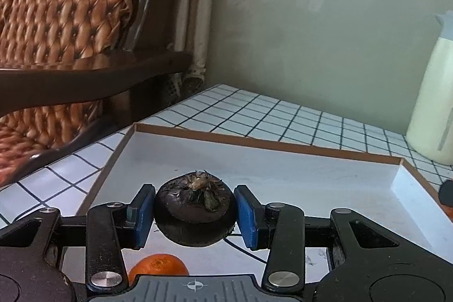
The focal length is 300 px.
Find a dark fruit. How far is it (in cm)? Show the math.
Pixel: (194, 207)
Opposite edges: (157, 226), (232, 194)
Apparent size = sqrt((232 - 157)^2 + (226 - 194)^2) = 82 px
True size: about 3.5 cm
Distance = focal length * true size / apparent size = 300 * 3.5 / 82 = 12.8 cm
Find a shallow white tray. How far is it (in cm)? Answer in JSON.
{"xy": [385, 189], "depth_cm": 31.8}
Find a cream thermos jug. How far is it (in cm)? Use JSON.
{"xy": [445, 108], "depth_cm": 38.8}
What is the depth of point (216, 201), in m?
0.121
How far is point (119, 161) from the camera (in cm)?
27.0
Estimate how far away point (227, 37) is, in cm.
69.5
